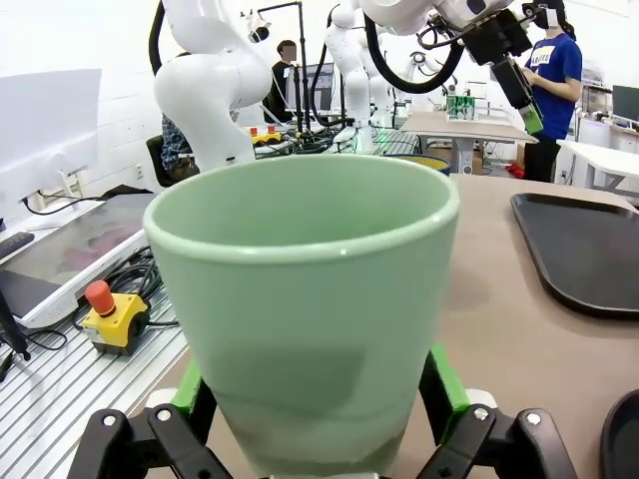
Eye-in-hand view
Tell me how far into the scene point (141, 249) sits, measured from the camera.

28.0 inches

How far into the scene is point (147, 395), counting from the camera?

15.5 inches

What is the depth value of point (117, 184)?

103.6 inches

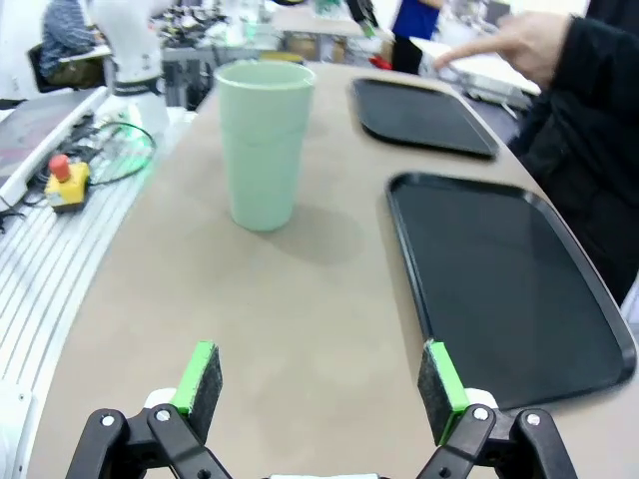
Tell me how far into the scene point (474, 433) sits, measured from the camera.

3.1 inches

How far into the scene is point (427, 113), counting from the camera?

27.6 inches

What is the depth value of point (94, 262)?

19.5 inches

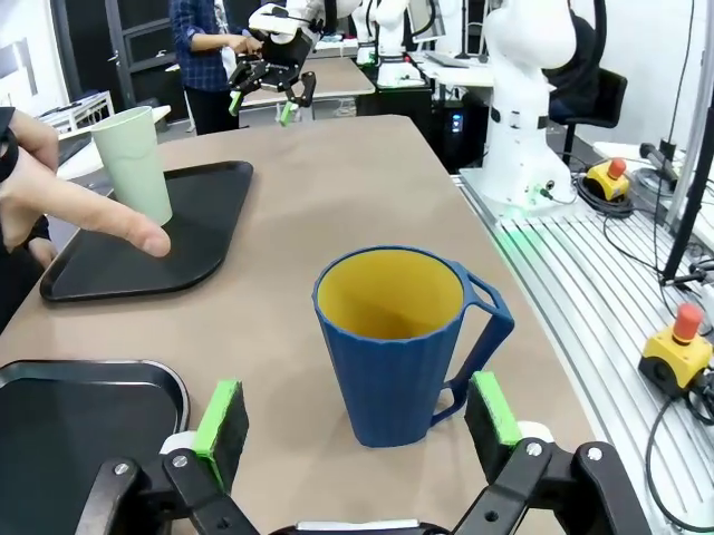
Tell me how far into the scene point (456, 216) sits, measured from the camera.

19.1 inches

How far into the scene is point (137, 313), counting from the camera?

14.5 inches

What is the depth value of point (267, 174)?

24.3 inches

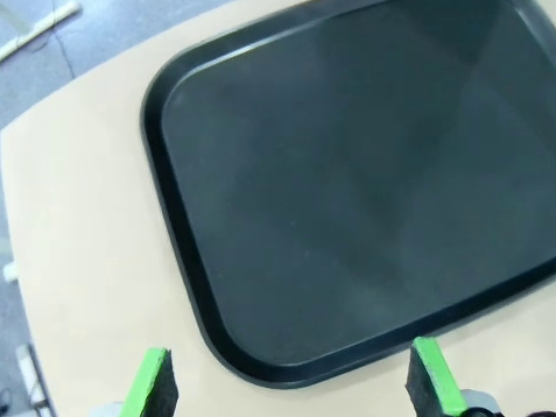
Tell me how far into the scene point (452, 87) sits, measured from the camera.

11.4 inches

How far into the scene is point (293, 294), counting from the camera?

10.9 inches

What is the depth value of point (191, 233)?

11.6 inches

